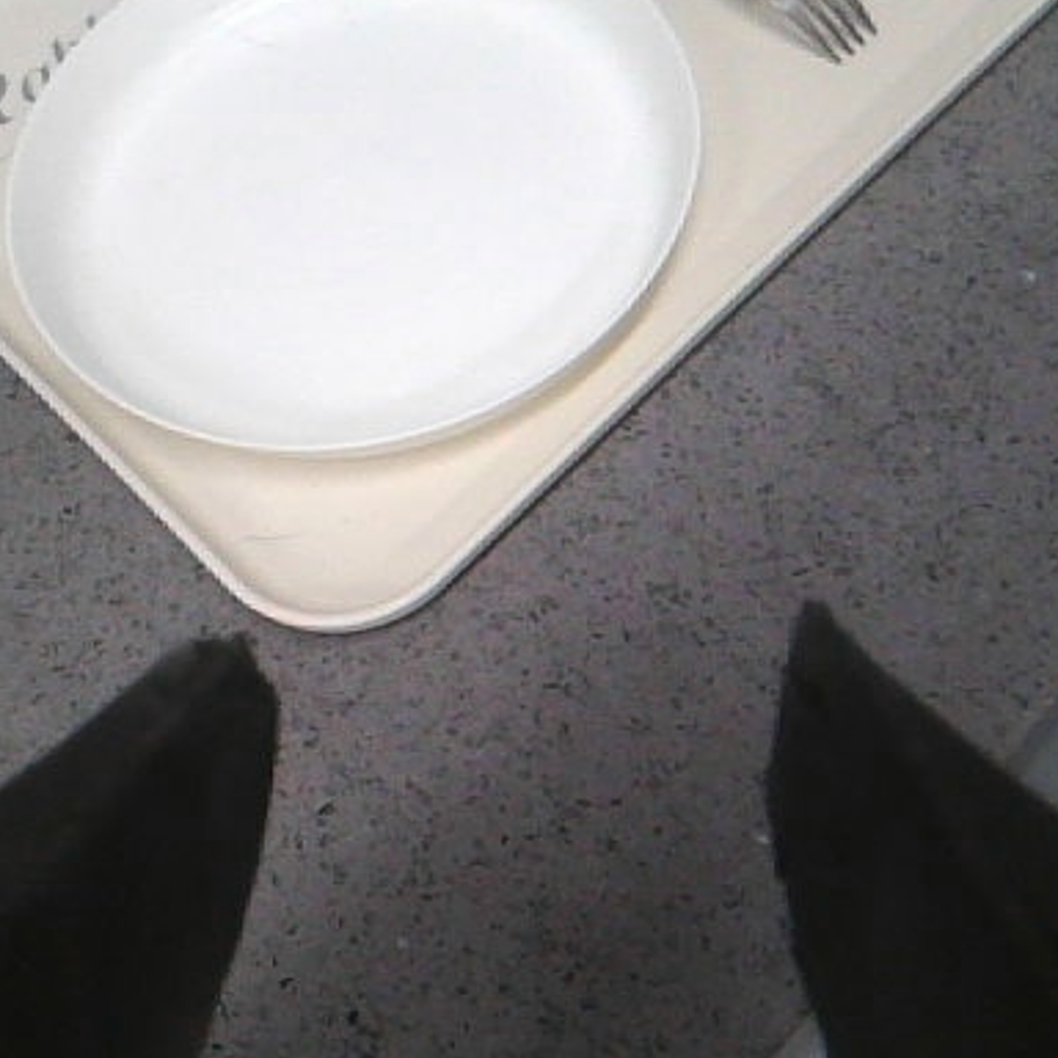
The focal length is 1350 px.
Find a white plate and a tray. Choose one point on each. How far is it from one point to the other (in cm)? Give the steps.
White plate: pixel (365, 169), depth ≈ 37.3 cm
Tray: pixel (329, 544), depth ≈ 32.0 cm
Offset across the image ≈ 9.9 cm
Depth offset = 37.3 − 32.0 = 5.3 cm
Straight-line distance = √(offset across the image² + depth offset²) = √(9.9² + 5.3²) = 11.2 cm
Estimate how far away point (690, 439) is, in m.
0.325
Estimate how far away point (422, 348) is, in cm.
34.2
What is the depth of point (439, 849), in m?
0.284
